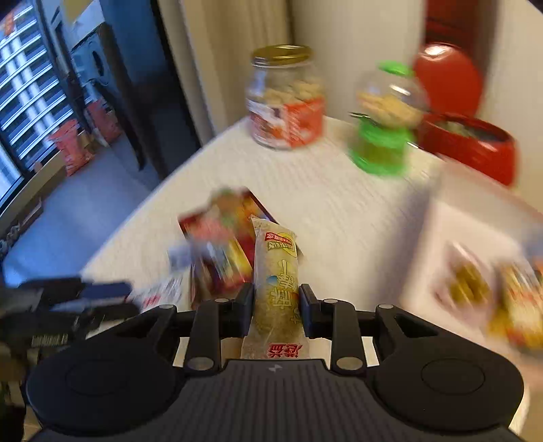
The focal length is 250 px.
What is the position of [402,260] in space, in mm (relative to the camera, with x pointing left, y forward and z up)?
(-131, 235, -33)

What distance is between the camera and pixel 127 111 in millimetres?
683

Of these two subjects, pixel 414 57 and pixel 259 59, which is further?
pixel 414 57

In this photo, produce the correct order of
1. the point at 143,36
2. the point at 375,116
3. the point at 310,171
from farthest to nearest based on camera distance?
1. the point at 143,36
2. the point at 310,171
3. the point at 375,116

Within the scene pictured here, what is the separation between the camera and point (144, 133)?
0.748 m

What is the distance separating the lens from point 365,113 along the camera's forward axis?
0.280m

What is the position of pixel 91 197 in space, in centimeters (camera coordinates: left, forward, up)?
(110.9, 123.6, 18.4)

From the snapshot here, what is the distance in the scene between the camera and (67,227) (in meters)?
1.100

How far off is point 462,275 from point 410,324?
0.199 m

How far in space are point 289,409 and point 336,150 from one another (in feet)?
1.154

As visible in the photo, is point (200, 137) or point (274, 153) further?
point (200, 137)

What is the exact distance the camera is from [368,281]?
0.227 metres

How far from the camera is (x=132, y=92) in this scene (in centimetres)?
63.5

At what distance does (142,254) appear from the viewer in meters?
0.269

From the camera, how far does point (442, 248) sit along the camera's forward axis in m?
0.236

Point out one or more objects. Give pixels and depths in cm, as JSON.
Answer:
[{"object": "white box", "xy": [475, 218], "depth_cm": 25.4}, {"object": "long yellow snack bar", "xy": [277, 286], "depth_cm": 12.8}, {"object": "red bowl", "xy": [475, 150], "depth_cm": 35.7}, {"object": "green-based dispenser", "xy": [384, 122], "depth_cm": 26.4}, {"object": "gold-lidded jar", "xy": [285, 99], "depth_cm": 30.0}, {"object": "table", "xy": [339, 211], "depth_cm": 28.1}]

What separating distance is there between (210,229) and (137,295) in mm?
109

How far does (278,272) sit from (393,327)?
0.239 ft
